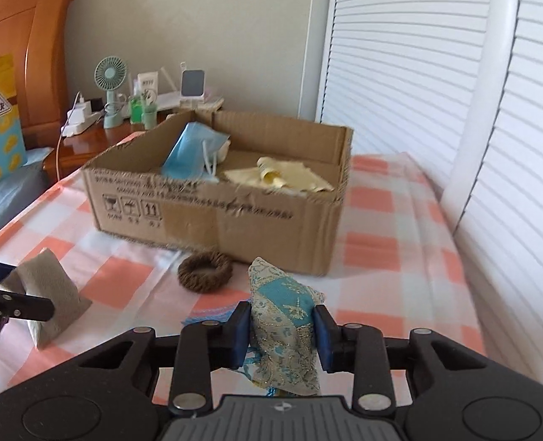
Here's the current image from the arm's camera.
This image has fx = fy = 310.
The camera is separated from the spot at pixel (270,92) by one hundred five centimetres.
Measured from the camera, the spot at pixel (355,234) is thirty-three centimetres away.
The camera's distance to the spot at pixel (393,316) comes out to twenty-three centimetres.
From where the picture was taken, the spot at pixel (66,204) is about thirty-six centimetres away.
